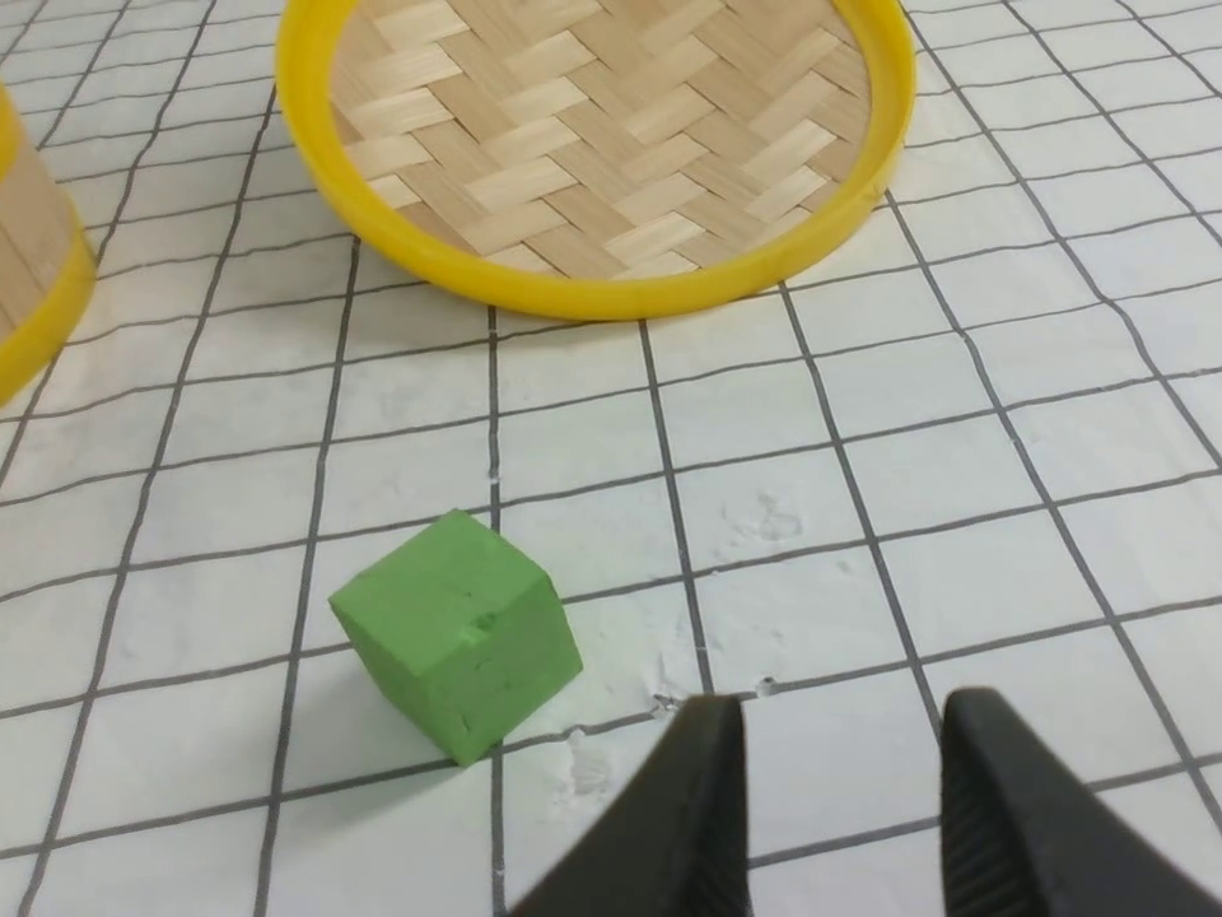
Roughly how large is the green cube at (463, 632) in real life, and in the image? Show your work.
Actual size ≈ 4.5 cm
Edge pixels: (393, 551), (532, 712)
Apparent size = √((532 - 393)² + (712 - 551)²) = 213 px
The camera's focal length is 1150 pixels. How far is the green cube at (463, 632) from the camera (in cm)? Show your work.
Depth = focal length · actual size / apparent size = 1150 · 4.5 / 213 = 24.3 cm
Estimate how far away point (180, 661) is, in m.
0.274
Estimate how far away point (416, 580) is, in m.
0.236
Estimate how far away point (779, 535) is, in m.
0.289
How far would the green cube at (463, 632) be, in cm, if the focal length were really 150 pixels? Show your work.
Depth = focal length · actual size / apparent size = 150 · 4.5 / 213 = 3.2 cm
